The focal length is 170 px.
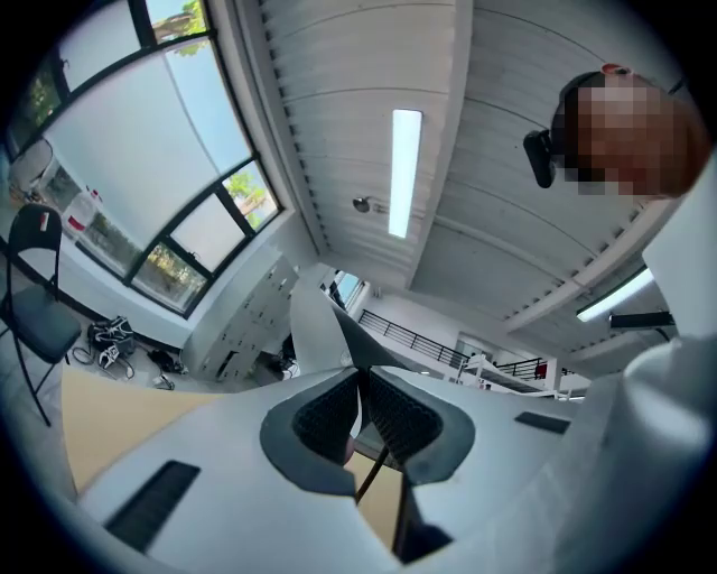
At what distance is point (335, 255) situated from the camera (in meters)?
3.475

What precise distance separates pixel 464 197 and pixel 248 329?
110.80 inches

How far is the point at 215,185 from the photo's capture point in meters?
1.434

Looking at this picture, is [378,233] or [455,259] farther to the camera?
[378,233]

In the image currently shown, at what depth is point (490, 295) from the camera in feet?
7.290

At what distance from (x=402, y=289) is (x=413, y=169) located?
2.075 meters

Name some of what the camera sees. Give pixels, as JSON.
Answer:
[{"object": "thin wall", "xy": [320, 338]}]

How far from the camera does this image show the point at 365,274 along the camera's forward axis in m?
3.151

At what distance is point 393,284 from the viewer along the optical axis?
295.9 cm

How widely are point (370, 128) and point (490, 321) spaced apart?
3.298 meters

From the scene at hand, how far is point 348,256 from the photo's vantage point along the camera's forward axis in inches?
132.70

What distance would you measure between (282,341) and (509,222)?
4.215 m

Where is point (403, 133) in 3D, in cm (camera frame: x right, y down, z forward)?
(28.0, -102.9, 90.8)

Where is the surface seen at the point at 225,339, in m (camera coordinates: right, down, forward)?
(-1.544, 0.604, 1.575)

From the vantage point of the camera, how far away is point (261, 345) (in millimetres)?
2183

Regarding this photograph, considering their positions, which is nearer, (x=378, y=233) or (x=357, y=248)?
(x=378, y=233)

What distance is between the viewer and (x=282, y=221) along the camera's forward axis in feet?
7.592
